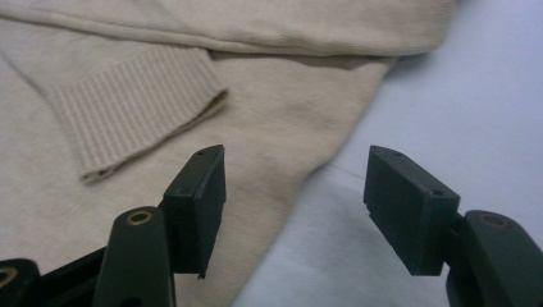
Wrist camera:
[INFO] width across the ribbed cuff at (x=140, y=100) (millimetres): 81
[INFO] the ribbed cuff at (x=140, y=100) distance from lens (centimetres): 15
